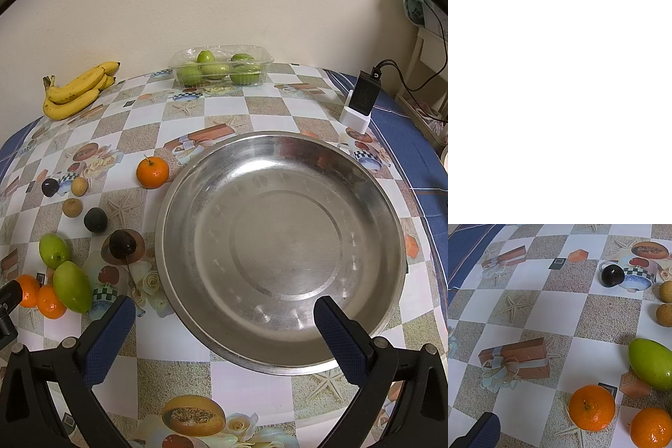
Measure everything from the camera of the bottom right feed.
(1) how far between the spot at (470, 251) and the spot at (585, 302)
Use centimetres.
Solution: 32.9 cm.
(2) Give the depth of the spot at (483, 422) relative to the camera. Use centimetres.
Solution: 9.1 cm.
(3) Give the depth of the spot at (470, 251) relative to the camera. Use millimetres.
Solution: 424 mm.
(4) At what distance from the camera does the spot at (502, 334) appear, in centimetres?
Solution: 26.9 cm.
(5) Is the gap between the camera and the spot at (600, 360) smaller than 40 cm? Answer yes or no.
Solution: Yes.
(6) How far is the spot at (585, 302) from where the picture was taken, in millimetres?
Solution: 252 mm.
